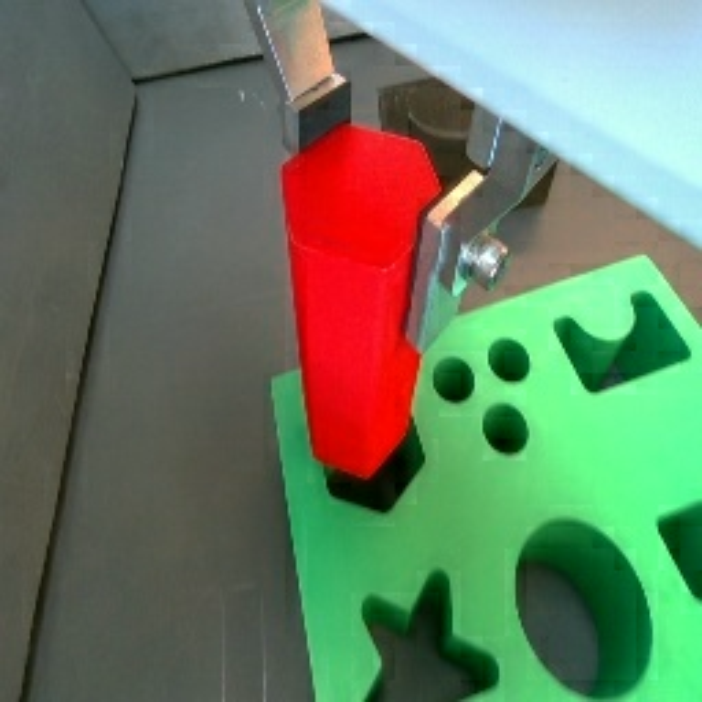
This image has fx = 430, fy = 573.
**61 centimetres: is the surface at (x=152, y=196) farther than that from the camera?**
no

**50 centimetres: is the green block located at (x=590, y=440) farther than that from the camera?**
no

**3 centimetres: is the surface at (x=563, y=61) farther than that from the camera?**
yes

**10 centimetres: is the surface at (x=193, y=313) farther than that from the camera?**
yes

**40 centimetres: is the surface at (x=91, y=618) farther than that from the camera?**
no

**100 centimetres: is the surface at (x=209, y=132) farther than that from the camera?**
no

